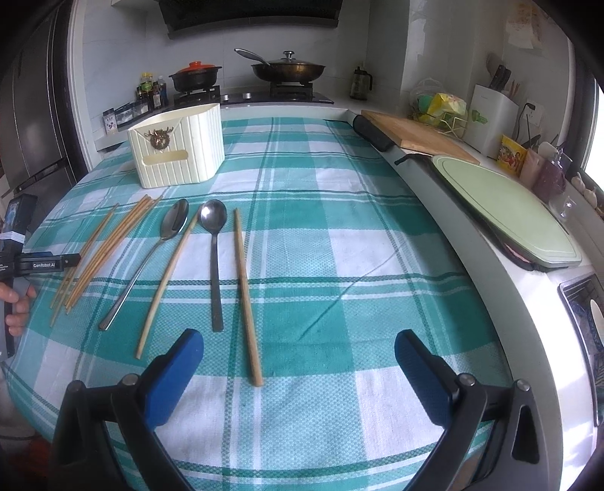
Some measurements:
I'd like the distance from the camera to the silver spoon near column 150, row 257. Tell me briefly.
Looking through the camera, the silver spoon near column 150, row 257 is about 24.5 cm away.
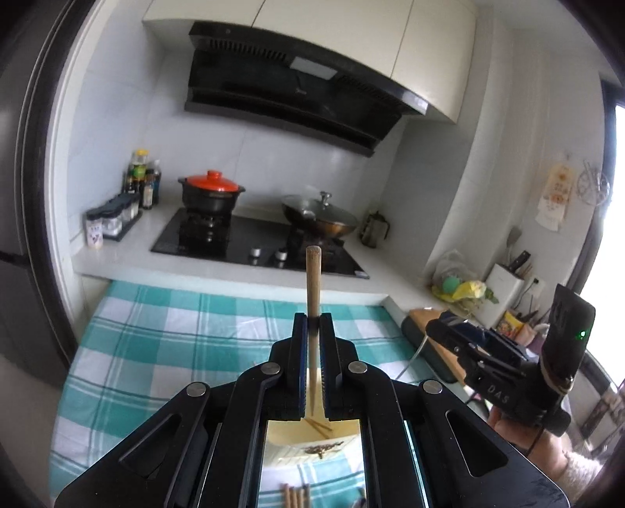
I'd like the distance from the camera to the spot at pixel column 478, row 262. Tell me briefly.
Looking through the camera, the spot at pixel column 478, row 262 is about 85.7 cm away.
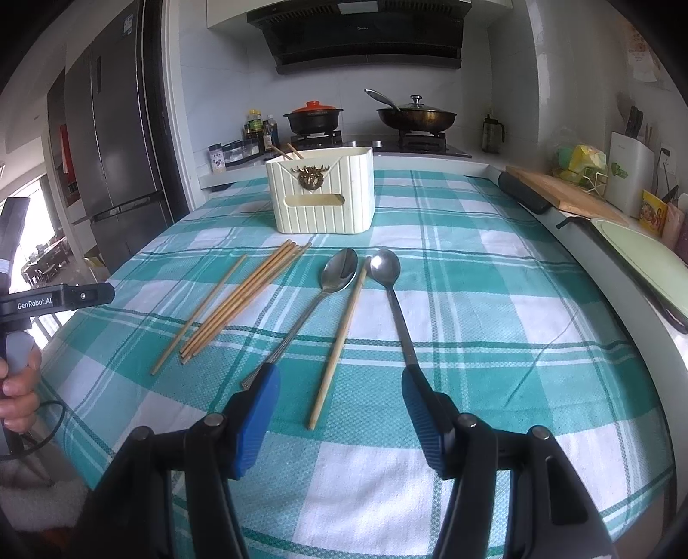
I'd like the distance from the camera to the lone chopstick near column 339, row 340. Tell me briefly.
Looking through the camera, the lone chopstick near column 339, row 340 is about 23.2 cm away.
